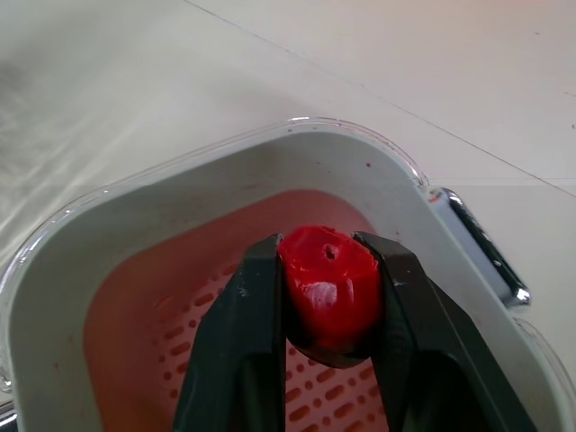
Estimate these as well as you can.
In the real scene, the single cherry seen at [329, 283] and the surface at [245, 109] are separated by 7.1 in, point to point.
Measured from the camera, the single cherry seen at [329, 283] is 2.6 in away.
Checking the surface at [200, 40] against the surface at [425, 236], the farther from the camera turns out to be the surface at [200, 40].
From the lens, the surface at [245, 109] is about 8.9 in away.
The estimated depth of the surface at [79, 214] from the camera is 4.4 in.
The depth of the surface at [251, 160] is 5.0 in.
The camera is separated from the surface at [94, 310] by 5.6 in.
